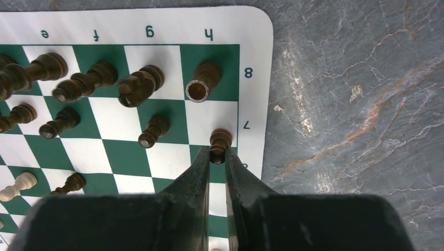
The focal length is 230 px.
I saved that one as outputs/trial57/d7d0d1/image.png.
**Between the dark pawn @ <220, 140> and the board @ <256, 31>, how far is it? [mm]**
74 mm

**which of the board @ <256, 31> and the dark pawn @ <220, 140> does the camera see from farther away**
the dark pawn

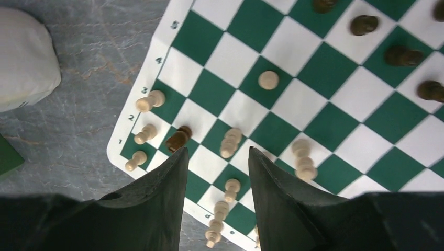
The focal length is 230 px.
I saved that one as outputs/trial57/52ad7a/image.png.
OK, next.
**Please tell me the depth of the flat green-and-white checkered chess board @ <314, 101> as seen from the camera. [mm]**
204 mm

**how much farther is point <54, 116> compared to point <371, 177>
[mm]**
58 mm

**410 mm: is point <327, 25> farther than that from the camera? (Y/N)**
N

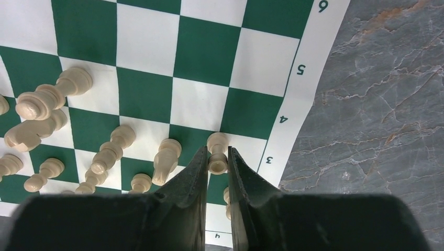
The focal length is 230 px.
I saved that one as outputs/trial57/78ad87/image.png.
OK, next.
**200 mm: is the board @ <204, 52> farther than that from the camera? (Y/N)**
N

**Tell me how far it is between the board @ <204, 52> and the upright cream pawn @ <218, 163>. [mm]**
70 mm

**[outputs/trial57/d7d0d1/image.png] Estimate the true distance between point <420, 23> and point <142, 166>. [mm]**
206 mm

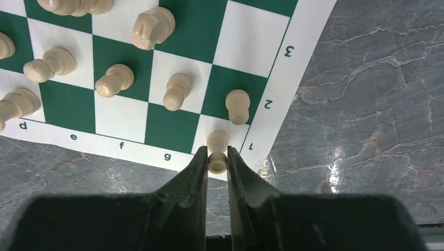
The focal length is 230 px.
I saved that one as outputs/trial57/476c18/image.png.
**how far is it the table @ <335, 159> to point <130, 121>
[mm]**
163 mm

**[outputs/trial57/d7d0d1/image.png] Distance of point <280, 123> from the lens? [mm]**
157 mm

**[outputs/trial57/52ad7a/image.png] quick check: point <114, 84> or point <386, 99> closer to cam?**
point <386, 99>

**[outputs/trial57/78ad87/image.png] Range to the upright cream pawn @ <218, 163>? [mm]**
143 mm

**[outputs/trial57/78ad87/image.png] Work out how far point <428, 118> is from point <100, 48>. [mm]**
230 mm

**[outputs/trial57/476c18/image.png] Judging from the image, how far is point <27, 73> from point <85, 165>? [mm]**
95 mm

